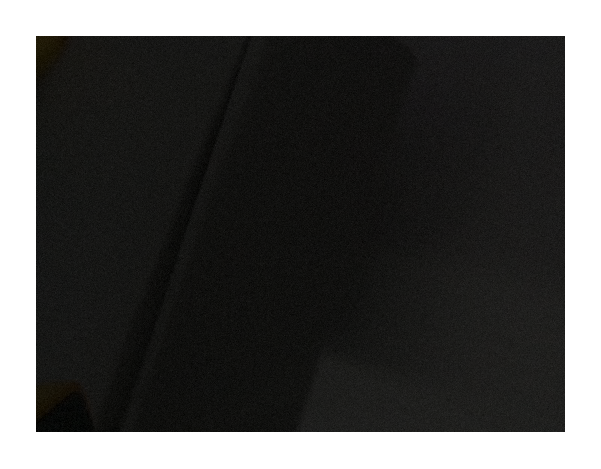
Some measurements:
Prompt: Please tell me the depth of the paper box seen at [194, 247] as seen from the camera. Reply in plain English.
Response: The camera sees the paper box seen at [194, 247] at a depth of 11.7 centimeters.

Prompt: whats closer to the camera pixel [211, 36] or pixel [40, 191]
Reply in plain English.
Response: From the camera's viewpoint, the closer of pixel [211, 36] and pixel [40, 191] is pixel [211, 36].

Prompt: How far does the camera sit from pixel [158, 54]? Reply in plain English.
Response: Pixel [158, 54] sits 14.0 centimeters from the camera.

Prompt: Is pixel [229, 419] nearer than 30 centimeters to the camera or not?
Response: yep

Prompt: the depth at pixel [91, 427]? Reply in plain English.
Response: The estimated depth of pixel [91, 427] from the camera is 10.3 centimeters.

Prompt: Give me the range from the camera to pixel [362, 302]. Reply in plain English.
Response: In this image, the depth of pixel [362, 302] is roughly 18.0 centimeters.

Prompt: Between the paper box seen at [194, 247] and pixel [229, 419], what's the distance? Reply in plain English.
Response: Taking depth into account, the paper box seen at [194, 247] and pixel [229, 419] are 4.0 centimeters apart.

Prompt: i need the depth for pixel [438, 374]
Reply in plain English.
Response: By my estimate, pixel [438, 374] is 16.4 centimeters from the camera.

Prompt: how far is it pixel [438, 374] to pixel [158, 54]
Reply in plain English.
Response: The distance from pixel [438, 374] to pixel [158, 54] is 11.1 centimeters.

